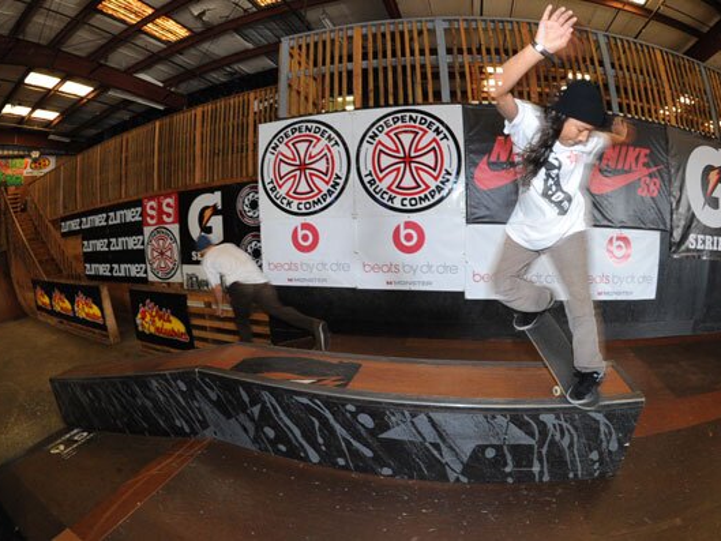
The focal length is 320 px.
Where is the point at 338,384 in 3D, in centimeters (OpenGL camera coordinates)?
(-14, -76, -212)

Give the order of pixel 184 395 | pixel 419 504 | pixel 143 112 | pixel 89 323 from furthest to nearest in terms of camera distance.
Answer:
pixel 143 112 → pixel 89 323 → pixel 184 395 → pixel 419 504

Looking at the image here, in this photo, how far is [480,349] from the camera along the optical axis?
373cm

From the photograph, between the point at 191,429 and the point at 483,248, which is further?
the point at 483,248

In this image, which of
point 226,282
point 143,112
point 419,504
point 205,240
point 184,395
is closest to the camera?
point 419,504

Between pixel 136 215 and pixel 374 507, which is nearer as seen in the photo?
pixel 374 507

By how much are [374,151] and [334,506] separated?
11.9 feet

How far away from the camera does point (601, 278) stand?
383cm

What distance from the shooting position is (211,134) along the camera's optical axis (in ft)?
19.2

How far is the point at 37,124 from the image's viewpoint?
1342cm

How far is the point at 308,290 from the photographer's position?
14.3 ft

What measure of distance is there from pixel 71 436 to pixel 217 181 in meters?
4.10

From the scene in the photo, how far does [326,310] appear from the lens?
4.31 metres

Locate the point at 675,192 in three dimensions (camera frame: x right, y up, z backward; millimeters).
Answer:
(3997, 983, -3958)

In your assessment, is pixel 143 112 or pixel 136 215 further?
pixel 143 112

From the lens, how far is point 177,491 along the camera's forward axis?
181cm

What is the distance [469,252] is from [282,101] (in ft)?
10.8

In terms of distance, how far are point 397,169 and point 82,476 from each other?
4.11 meters

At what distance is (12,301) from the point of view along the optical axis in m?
9.64

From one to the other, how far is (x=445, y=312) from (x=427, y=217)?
121 centimetres

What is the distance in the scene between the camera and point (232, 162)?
18.4 feet

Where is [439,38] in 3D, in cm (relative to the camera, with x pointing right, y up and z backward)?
(104, 301, -414)

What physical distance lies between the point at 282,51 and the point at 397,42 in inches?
65.0
